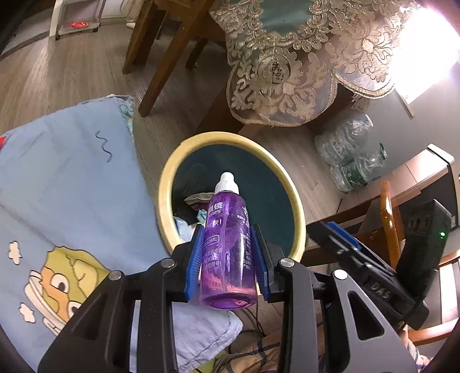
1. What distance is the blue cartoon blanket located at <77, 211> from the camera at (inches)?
About 6.0 inches.
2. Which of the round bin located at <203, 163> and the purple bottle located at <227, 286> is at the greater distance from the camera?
That's the round bin.
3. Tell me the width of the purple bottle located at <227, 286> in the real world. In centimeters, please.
It measures about 2.8 centimeters.
